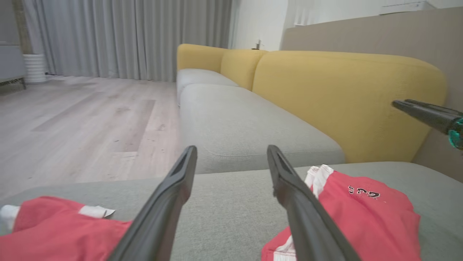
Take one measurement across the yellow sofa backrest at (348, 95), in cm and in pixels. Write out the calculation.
True span ≈ 44.6 cm
Endpoints: (345, 156), (351, 52)
Span in pixels = √((351 − 345)² + (156 − 52)²) = 104 px
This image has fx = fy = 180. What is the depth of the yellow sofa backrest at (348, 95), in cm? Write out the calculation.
Distance from the camera = focal length × true span ÷ span in pixels = 180 × 44.6 ÷ 104 = 77.2 cm
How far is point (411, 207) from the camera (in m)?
0.27
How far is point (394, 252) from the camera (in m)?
0.19
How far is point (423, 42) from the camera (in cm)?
68.1
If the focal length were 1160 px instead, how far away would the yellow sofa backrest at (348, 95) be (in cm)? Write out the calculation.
Distance from the camera = focal length × true span ÷ span in pixels = 1160 × 44.6 ÷ 104 = 497.5 cm
